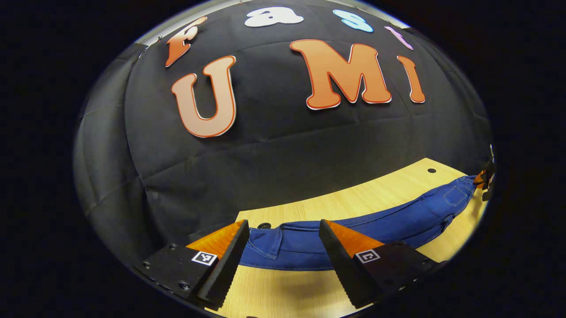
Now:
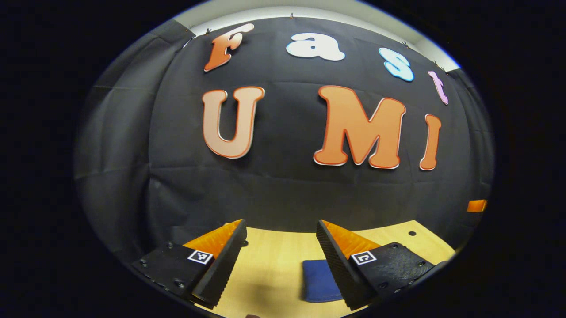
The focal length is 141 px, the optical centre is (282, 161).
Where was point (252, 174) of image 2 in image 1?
[247, 143]
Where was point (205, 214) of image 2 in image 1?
[214, 209]
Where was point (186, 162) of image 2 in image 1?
[176, 156]
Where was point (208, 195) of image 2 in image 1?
[210, 185]
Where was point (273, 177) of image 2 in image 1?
[271, 139]
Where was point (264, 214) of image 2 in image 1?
[276, 188]
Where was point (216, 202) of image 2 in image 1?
[220, 191]
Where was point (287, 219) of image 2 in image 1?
[303, 187]
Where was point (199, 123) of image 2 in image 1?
[178, 112]
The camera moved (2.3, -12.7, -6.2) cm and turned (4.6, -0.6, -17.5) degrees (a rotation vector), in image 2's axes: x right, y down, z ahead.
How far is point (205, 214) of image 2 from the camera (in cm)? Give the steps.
In image 1: (214, 209)
Lens distortion: too large to triangulate
Estimated depth: about 64.3 cm
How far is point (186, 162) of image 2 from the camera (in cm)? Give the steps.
In image 1: (176, 156)
Lens distortion: too large to triangulate
Estimated depth: about 56.8 cm
